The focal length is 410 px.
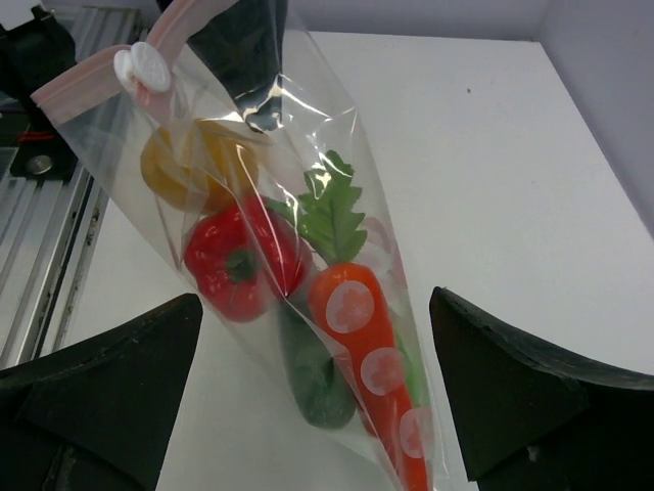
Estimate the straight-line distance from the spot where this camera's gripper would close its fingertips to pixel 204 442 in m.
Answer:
0.28

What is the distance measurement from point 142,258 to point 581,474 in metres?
0.46

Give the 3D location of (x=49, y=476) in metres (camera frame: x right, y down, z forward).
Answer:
(-0.050, 0.040, 0.071)

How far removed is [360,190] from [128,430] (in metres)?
0.43

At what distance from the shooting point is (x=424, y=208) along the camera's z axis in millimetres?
523

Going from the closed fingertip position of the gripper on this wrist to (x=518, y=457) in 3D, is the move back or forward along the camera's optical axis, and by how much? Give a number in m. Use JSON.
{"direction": "back", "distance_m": 0.067}

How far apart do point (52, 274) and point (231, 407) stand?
0.811 ft

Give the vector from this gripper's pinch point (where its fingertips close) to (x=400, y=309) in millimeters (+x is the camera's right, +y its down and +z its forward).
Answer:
(83, 47, 293)

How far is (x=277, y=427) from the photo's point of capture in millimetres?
368

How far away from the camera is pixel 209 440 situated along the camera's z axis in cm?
35.8

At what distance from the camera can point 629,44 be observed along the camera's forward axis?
573 millimetres

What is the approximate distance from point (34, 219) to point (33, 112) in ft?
0.47

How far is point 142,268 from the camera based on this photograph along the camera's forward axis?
44.1 centimetres

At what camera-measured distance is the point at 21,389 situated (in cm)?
6.6

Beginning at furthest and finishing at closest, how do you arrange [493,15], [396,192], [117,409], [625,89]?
[493,15] > [625,89] > [396,192] > [117,409]

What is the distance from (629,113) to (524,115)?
139 mm

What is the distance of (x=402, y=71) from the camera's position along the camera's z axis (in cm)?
67.4

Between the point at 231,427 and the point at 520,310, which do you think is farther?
the point at 520,310

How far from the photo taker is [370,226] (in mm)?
500

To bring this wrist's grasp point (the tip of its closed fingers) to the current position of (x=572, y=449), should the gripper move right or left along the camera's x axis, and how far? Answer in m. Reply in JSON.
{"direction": "right", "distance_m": 0.044}

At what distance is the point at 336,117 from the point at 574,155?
36.4 cm

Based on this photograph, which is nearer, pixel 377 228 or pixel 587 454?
pixel 587 454

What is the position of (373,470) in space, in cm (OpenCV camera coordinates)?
(4.0, 19.7, 35.7)

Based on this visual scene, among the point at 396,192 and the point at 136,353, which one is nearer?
the point at 136,353

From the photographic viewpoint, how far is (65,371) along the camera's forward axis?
78 millimetres

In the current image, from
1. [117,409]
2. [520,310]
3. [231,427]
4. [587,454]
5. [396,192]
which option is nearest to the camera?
[587,454]

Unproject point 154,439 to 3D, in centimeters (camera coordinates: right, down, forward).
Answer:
(-4.7, 5.2, 10.9)
